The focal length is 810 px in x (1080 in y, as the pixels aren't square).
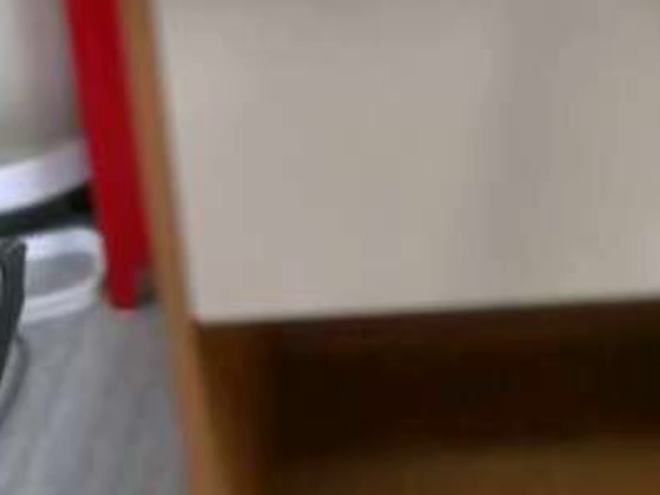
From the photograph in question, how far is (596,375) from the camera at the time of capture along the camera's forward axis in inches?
25.42

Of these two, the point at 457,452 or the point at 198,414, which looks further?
the point at 457,452

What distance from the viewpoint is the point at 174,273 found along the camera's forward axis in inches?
13.23

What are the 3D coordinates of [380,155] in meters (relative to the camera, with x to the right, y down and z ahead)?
(0.019, -0.027, 0.315)

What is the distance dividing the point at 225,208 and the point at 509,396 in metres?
0.373

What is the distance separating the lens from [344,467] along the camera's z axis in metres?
0.584

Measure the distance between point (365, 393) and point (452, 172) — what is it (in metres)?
0.347

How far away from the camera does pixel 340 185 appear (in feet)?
1.049

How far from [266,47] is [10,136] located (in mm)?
737

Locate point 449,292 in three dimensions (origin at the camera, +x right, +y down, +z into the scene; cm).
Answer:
(4.9, 1.4, 33.7)

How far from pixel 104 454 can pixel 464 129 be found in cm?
51.6

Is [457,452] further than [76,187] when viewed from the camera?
No

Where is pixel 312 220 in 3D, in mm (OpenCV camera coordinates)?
(-8, -8, 325)

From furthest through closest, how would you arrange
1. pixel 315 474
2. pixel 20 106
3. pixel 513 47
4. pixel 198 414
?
pixel 20 106, pixel 315 474, pixel 198 414, pixel 513 47

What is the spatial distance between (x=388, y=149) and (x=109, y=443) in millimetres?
505

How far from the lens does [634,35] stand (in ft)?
0.970

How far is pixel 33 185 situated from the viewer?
37.90 inches

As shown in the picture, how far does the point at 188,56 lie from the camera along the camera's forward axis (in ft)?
0.986

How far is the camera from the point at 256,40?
0.298 m

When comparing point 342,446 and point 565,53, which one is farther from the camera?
point 342,446

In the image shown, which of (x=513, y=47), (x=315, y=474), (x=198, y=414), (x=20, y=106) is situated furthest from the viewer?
(x=20, y=106)

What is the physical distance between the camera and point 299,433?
2.006 feet

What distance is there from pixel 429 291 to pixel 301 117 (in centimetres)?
7.8
